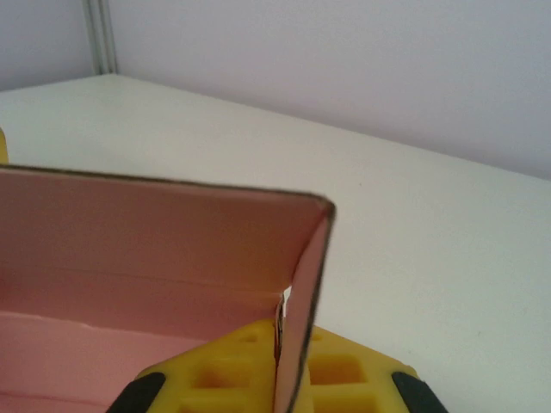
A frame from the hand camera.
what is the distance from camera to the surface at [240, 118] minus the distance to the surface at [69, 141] The front-to-back separation from the surface at [69, 141] back to the surface at [240, 118] is 124 mm.
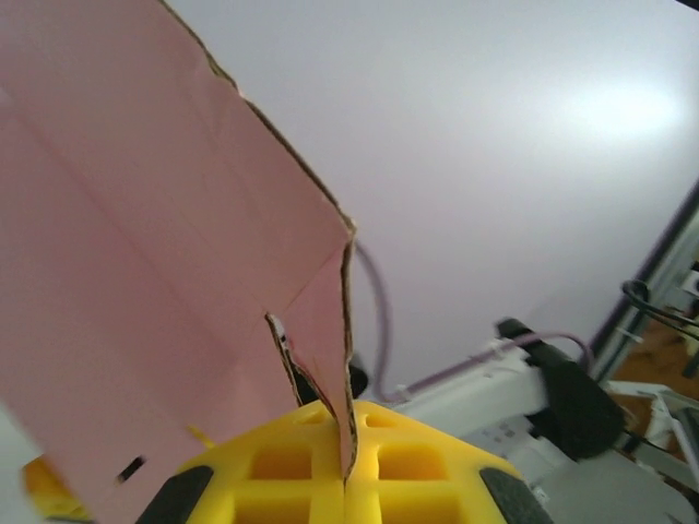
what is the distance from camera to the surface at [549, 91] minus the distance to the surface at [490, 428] The front-to-back separation from the surface at [490, 428] back to the surface at [549, 91] is 197 mm.
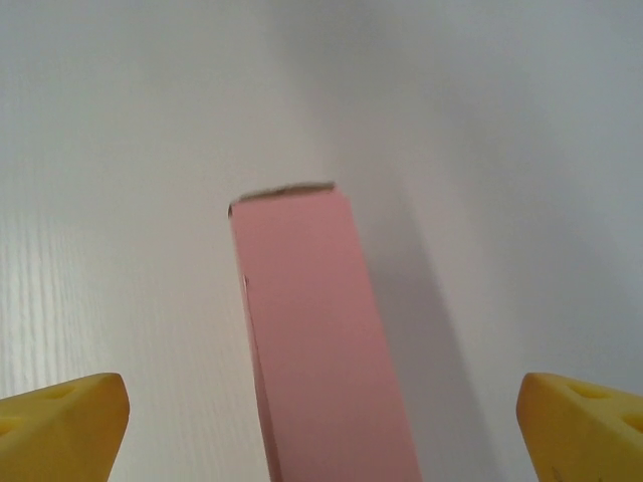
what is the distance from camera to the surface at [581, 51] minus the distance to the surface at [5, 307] The front-to-back separation from the surface at [5, 307] back to the surface at [581, 51] is 118 mm.
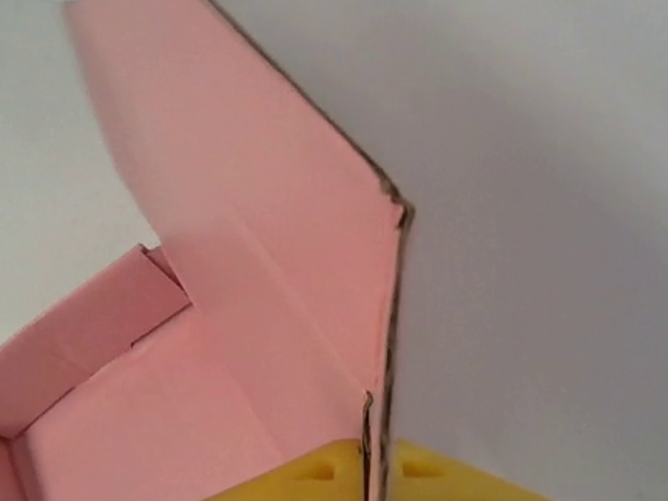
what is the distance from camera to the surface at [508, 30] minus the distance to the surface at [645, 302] The front-to-back separation from the surface at [645, 302] back to the surface at [508, 30] is 63 mm.
